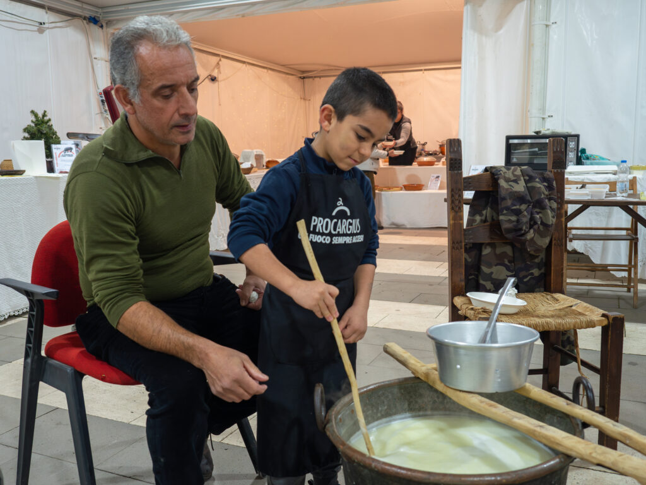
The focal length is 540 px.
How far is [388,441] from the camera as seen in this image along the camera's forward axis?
1057 millimetres

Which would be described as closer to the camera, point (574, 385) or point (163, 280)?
point (574, 385)

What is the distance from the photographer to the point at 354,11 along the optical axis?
686 cm

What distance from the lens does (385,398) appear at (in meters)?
1.12

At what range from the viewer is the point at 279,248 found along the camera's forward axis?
1.36 m

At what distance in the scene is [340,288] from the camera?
1.40 meters

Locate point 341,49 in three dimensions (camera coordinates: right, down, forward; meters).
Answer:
(0.32, -3.28, 9.24)

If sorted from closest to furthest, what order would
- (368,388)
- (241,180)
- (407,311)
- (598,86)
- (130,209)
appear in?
(368,388), (130,209), (241,180), (407,311), (598,86)

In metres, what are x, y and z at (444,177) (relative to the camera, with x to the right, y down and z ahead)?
(1.63, -0.88, 7.29)

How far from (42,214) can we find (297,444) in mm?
2970

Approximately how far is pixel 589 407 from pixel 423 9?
21.2ft

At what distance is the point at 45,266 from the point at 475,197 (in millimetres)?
1495

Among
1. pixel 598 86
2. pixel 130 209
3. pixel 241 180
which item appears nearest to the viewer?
pixel 130 209

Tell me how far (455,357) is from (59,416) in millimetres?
1946

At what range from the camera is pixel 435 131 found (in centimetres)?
1082

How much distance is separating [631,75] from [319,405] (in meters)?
4.73

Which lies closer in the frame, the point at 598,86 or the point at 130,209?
the point at 130,209

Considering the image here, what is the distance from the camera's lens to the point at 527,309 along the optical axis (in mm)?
1864

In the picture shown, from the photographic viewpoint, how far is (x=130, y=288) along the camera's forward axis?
128cm

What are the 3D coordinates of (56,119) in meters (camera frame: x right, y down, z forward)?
(-2.89, -1.34, 5.89)

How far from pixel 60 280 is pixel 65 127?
5089mm

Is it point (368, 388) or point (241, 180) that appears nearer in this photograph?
point (368, 388)

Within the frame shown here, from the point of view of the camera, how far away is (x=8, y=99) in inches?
211
